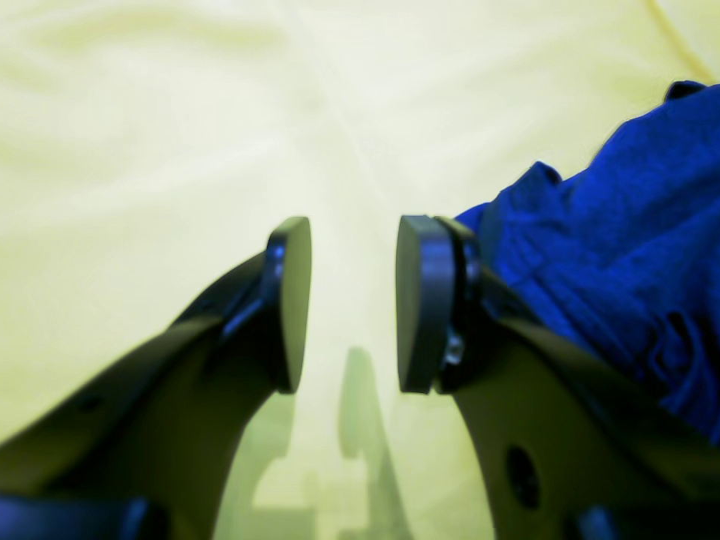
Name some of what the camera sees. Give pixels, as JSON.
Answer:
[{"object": "T-shirt", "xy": [670, 247]}]

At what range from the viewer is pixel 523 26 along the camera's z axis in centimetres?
25.5

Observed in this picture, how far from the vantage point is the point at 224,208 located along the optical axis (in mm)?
210

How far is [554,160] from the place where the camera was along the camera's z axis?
0.231 metres

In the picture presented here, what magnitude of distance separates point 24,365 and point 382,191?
186mm

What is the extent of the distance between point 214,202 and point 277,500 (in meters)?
0.144

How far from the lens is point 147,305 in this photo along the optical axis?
195 mm

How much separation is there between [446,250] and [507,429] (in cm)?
3.7

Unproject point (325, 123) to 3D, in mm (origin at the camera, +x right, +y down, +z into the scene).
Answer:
(-19, -81, 227)

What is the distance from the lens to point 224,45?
9.29 inches

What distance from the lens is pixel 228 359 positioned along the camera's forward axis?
0.079 meters

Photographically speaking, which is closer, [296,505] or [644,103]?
[296,505]

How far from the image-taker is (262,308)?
0.084 meters

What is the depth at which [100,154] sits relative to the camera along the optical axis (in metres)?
0.213

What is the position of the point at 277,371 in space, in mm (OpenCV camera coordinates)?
(-19, 23, 94)

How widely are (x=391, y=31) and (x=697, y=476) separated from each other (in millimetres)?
264
